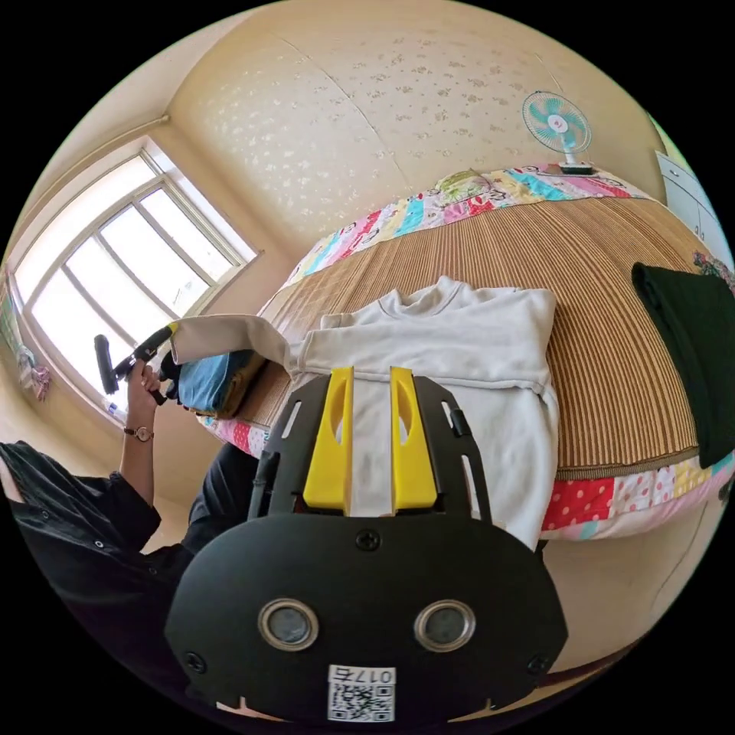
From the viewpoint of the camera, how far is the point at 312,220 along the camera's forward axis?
1.504 m

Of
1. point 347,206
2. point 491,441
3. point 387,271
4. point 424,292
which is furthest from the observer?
point 347,206

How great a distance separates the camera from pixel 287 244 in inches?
68.86

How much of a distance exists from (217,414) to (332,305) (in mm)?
480

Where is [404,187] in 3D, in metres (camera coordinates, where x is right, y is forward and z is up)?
(0.257, 1.120, 1.281)

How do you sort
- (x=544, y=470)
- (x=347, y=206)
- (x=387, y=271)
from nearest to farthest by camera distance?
(x=544, y=470)
(x=387, y=271)
(x=347, y=206)

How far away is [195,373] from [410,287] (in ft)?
2.271

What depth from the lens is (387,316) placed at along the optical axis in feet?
1.478

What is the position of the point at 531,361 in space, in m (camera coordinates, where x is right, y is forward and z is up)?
(0.188, 0.204, 0.017)

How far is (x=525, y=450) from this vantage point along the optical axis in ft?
0.571

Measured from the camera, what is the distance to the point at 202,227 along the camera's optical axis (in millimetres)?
1314

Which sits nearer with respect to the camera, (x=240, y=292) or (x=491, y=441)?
(x=491, y=441)

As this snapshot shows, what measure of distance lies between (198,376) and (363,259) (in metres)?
0.732

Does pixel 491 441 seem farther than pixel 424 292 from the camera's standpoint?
No

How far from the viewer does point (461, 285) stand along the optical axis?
36.3cm

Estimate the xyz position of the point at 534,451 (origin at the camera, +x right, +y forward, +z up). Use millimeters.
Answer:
(166, 167, -74)

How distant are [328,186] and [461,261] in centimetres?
146.6

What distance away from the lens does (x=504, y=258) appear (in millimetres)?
385

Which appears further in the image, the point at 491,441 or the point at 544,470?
the point at 491,441

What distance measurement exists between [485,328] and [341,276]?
676mm

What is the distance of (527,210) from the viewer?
1.457 feet

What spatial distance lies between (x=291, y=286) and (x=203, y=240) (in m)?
1.277

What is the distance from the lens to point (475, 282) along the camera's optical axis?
0.391 metres
